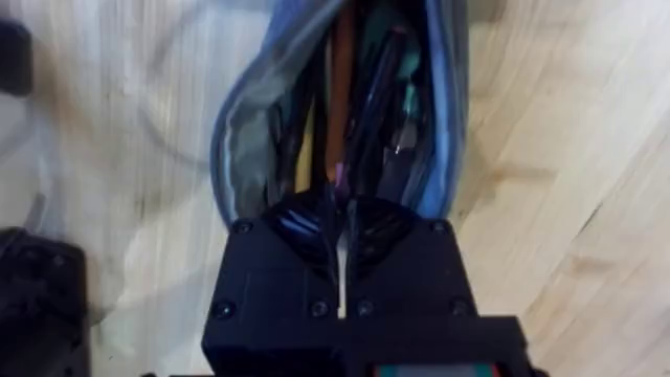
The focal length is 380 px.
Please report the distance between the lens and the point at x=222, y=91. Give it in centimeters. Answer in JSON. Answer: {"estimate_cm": 25.6}
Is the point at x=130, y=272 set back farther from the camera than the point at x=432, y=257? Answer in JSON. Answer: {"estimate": true}
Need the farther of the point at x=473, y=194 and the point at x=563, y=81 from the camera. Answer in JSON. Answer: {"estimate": "point at x=473, y=194"}
